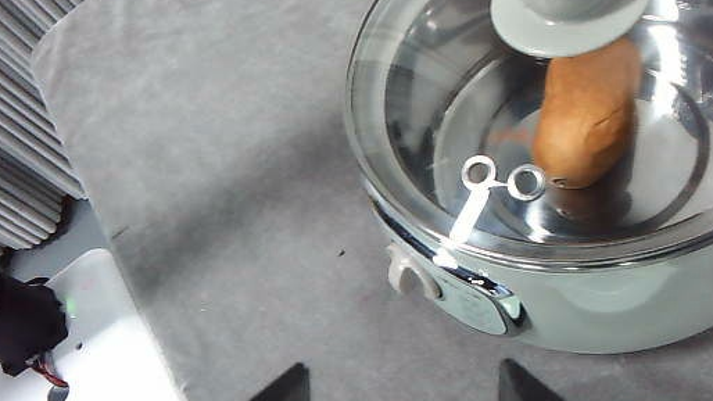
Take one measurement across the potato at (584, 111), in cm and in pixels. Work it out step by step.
Real span ≈ 5.0 cm
Edges: (541, 104), (634, 120)
Span in the image = √((634 − 541)² + (120 − 104)²) = 94 px
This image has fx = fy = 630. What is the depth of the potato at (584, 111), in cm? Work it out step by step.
Distance from the camera = focal length × real span / span in the image = 630 × 5.0 / 94 = 33.5 cm
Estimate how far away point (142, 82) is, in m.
0.625
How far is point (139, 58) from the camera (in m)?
0.643
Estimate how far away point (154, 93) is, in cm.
61.0
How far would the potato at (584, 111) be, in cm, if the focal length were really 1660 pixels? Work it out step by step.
Distance from the camera = focal length × real span / span in the image = 1660 × 5.0 / 94 = 88.3 cm
